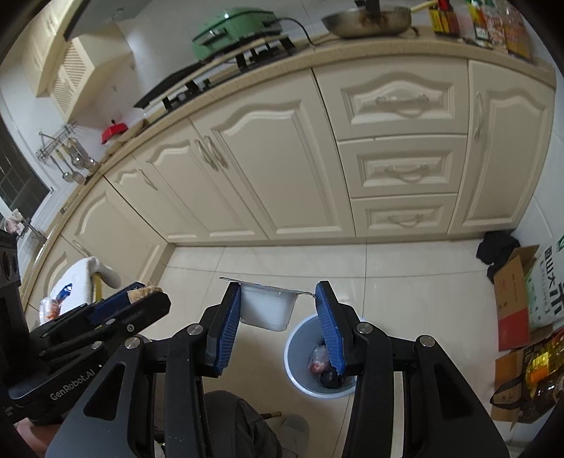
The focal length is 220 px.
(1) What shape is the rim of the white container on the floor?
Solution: Round
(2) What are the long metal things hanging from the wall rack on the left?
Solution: Kitchen utensils, such as ladles
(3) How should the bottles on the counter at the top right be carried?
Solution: Upright, with a steady grip
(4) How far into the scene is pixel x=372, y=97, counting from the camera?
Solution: The camera is 39.9 cm from pixel x=372, y=97.
